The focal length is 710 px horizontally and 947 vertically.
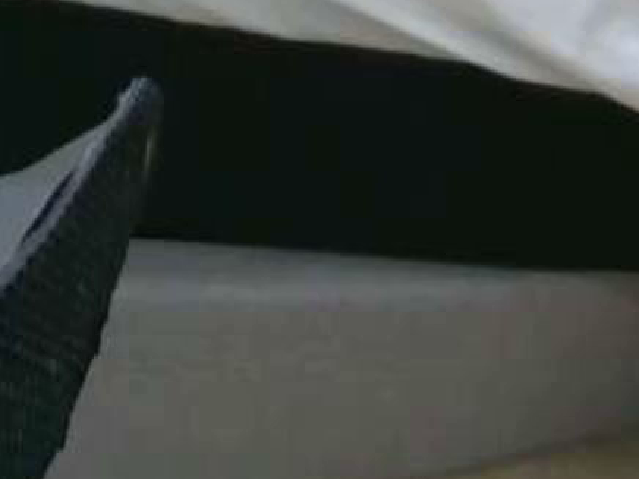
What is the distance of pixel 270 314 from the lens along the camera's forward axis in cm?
49.3

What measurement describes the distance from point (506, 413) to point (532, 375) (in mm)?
35

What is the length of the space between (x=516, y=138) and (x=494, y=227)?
0.06 m

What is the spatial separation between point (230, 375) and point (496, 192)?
207mm

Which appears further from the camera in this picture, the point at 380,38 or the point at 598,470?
the point at 598,470

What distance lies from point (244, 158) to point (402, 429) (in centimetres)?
22.6

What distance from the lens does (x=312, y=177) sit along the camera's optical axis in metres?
0.47

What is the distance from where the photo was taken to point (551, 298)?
0.57 meters

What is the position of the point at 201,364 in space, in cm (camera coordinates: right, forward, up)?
(-7.6, 50.1, -6.1)

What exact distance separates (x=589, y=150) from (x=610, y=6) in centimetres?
10.2

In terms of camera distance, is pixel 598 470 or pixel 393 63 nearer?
pixel 393 63

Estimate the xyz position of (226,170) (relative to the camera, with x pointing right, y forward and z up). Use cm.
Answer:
(-5.6, 45.8, 3.3)

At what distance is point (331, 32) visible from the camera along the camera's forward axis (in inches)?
16.68

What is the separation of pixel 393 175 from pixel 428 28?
0.08 meters

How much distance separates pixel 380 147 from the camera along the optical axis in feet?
1.53

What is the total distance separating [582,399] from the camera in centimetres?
64.0

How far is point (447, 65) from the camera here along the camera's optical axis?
1.487ft

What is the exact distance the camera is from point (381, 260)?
0.52m

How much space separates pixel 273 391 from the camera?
0.53 m

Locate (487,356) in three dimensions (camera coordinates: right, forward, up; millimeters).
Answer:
(136, 573, -71)
